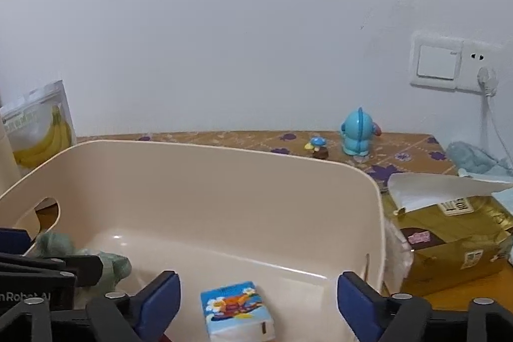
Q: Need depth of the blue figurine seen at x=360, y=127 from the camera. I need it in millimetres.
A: 506 millimetres.
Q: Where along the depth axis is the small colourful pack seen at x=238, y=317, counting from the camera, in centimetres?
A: 27.3 centimetres.
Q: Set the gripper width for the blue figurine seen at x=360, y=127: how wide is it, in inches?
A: 1.8 inches.
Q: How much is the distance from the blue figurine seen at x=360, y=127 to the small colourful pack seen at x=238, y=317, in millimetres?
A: 337 millimetres.
